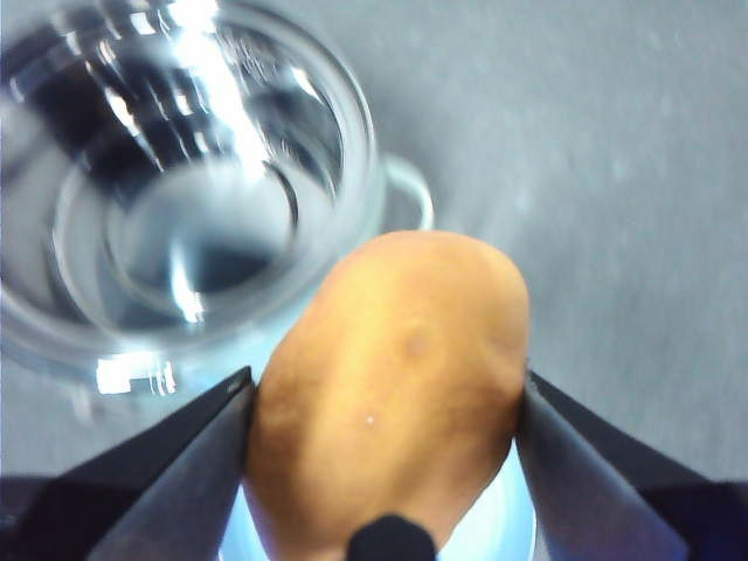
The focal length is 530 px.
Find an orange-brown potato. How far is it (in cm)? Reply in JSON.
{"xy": [390, 392], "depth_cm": 10.1}
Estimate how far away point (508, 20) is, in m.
0.484
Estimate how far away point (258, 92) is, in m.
0.333
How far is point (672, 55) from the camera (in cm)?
47.8
